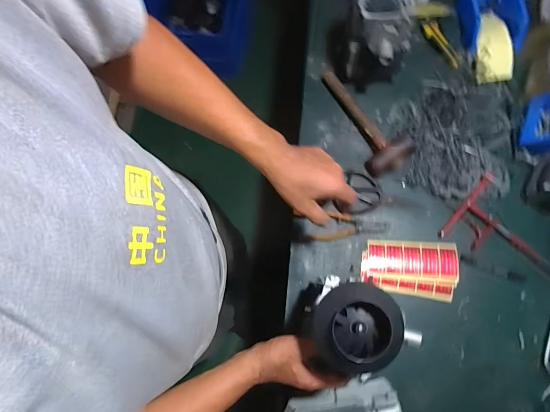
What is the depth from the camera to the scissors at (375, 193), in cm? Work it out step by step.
Opposite edges: (324, 206), (424, 206)
Real span across the view ≈ 22.0 cm
Apparent span = 424 - 324 = 100 px
Focal length ≈ 340 px
Distance = focal length · real span / apparent span = 340 · 22.0 / 100 = 74.8 cm
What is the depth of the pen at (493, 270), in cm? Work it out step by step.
Opposite edges: (459, 258), (526, 282)
Real span across the view ≈ 15.1 cm
Apparent span = √((526 - 459)² + (282 - 258)²) = 71 px
Distance = focal length · real span / apparent span = 340 · 15.1 / 71 = 72.3 cm
